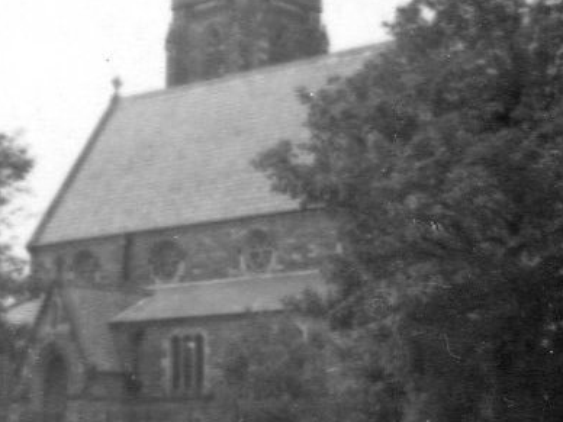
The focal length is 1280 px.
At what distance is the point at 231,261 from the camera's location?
4004cm

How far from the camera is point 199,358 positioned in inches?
1529

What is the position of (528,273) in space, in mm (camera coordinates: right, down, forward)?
(4445, 1113, 23394)

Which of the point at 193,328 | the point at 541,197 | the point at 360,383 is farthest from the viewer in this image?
the point at 193,328

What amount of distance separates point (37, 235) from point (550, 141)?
86.8ft

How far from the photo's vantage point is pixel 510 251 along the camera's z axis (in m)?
23.4

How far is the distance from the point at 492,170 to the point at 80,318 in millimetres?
19024

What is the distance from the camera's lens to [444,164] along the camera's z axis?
24.0 m

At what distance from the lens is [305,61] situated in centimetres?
4379

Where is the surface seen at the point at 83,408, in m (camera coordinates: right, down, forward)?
(-5.88, 5.85, 37.86)

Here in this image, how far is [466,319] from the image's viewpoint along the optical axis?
79.5ft

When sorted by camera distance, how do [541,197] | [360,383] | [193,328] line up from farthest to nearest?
[193,328] → [360,383] → [541,197]

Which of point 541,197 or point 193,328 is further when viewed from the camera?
point 193,328

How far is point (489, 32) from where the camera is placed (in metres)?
25.4

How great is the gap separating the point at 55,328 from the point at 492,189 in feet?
63.8

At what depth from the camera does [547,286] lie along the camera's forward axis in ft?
78.1

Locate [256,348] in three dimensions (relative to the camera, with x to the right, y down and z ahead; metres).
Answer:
(-0.64, 3.43, 32.05)

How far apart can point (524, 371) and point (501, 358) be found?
0.54m

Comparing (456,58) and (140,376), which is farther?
(140,376)

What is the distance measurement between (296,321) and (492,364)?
10.2 metres

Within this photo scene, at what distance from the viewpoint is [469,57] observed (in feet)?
82.3

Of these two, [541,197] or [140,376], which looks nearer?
[541,197]

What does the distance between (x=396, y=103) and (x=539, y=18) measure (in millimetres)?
3214
